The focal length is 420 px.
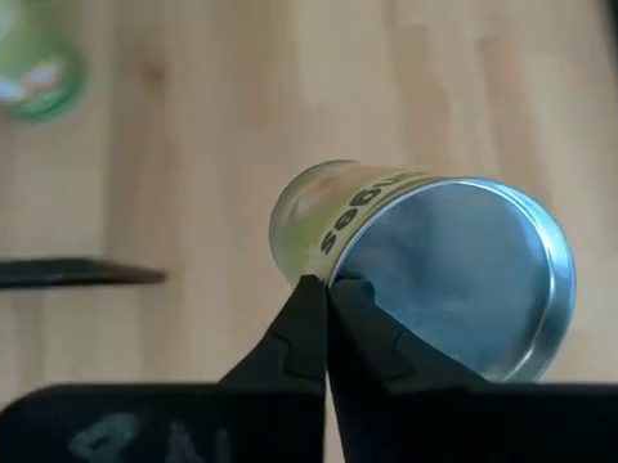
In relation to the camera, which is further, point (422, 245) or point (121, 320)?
point (121, 320)

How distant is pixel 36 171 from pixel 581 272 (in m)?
0.487

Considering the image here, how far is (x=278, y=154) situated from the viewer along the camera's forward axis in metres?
0.432

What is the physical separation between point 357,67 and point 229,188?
0.620ft

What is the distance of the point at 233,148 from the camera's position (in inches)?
16.92

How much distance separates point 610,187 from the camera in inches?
17.58

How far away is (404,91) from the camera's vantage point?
45.0 centimetres

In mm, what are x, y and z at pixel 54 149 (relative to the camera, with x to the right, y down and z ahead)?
(-173, -56, 270)

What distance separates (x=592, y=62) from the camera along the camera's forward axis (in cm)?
46.7

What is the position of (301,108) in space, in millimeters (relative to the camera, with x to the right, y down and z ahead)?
(-9, -130, 441)

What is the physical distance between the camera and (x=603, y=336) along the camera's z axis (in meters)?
0.423

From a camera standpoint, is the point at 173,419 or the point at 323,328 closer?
the point at 173,419

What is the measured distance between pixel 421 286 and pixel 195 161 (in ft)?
1.123

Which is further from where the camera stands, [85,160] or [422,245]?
[85,160]

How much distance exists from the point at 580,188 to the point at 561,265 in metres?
0.376

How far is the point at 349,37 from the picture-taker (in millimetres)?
457

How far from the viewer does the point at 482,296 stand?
0.134 metres

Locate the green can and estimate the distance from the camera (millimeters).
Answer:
(420, 275), 133 millimeters
